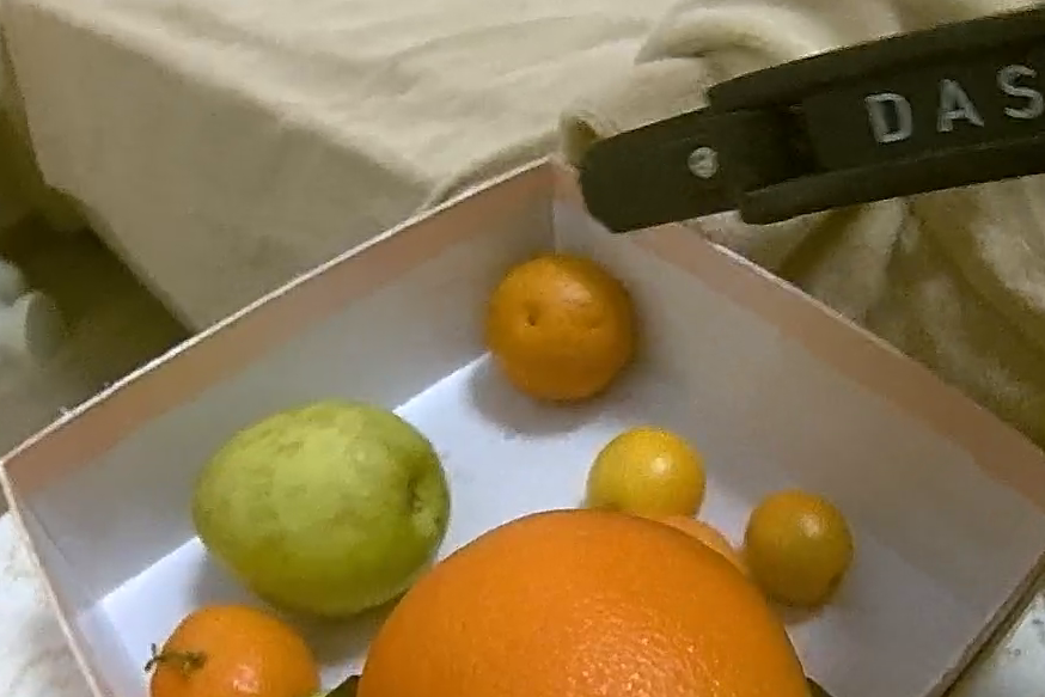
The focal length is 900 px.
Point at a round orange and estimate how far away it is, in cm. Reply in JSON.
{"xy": [560, 328], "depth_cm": 27.0}
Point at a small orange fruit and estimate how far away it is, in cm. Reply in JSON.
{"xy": [799, 548], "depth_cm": 23.2}
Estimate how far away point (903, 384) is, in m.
0.215
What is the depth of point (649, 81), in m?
0.243
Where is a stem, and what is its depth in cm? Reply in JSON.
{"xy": [184, 660], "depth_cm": 19.4}
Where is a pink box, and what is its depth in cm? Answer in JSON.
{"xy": [991, 453], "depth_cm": 20.2}
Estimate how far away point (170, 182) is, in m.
0.683
